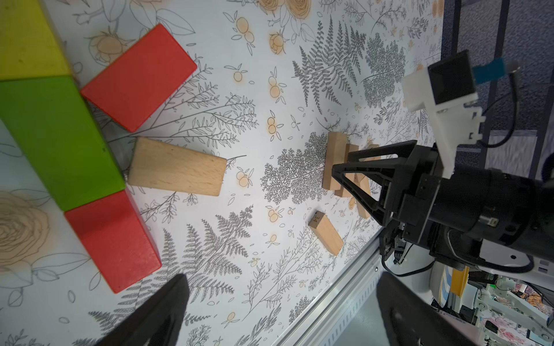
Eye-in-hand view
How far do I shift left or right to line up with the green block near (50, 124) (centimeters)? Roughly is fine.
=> 11 cm left
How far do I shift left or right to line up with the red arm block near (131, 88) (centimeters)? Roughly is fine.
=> 9 cm left
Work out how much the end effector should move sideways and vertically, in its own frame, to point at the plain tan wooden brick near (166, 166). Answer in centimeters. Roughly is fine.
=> 8 cm left, 3 cm up
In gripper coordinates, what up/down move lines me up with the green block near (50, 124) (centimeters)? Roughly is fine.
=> 6 cm up
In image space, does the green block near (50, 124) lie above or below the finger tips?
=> above
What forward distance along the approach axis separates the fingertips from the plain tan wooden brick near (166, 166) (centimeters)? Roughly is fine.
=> 5 cm
